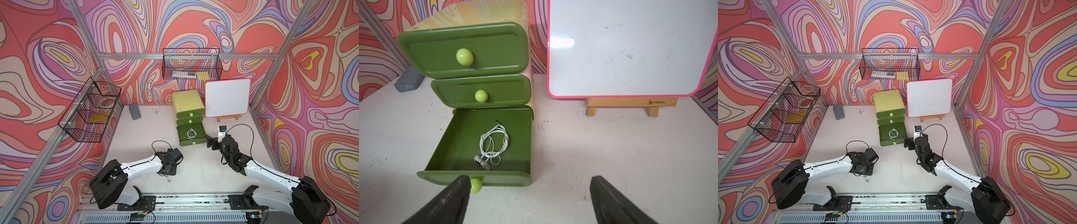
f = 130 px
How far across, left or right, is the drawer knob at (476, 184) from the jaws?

left 3.9 inches

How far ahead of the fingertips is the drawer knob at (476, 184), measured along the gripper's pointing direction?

3.2 inches

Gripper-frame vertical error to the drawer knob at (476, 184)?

down 4.7 inches

